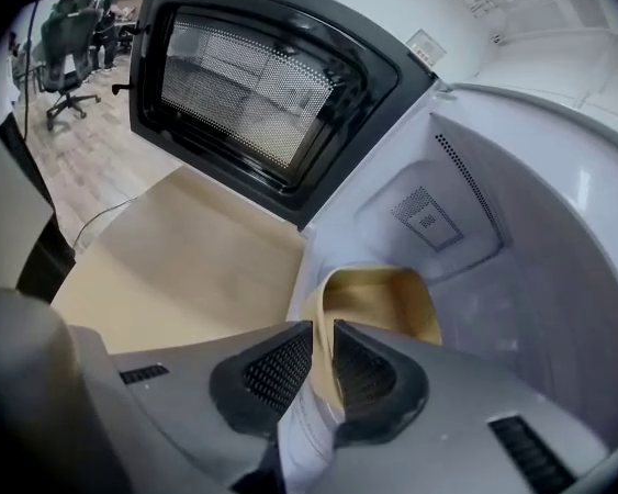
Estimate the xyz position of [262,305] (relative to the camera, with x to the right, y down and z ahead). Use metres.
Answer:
(-0.053, 0.067, 0.183)

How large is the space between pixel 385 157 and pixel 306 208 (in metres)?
0.114

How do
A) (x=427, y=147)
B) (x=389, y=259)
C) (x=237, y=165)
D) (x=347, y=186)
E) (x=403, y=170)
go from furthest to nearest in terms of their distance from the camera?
(x=389, y=259)
(x=237, y=165)
(x=347, y=186)
(x=403, y=170)
(x=427, y=147)

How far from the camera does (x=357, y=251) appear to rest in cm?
22.4

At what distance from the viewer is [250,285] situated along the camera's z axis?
187 millimetres

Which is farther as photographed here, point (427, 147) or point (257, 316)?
point (257, 316)

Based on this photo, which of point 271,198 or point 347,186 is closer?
point 347,186

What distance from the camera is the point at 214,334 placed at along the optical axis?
0.146 m

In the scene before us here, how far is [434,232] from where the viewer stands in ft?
0.685

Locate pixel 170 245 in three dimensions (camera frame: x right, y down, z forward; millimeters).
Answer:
(-157, 0, 161)

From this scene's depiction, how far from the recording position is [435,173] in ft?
0.442

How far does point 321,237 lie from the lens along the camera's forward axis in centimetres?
20.9

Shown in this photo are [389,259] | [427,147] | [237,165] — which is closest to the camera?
[427,147]

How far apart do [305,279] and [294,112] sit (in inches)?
6.95

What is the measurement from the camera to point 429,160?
118 millimetres

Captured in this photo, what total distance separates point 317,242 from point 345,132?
127 mm

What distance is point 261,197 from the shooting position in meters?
0.217

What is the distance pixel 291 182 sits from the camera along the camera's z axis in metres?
0.198

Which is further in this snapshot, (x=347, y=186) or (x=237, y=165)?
(x=237, y=165)

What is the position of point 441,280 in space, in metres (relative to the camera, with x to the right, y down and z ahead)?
(0.235, 0.063, 0.242)

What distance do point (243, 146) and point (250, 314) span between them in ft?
0.648

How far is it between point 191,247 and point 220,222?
49 mm

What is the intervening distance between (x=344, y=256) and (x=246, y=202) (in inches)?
6.22
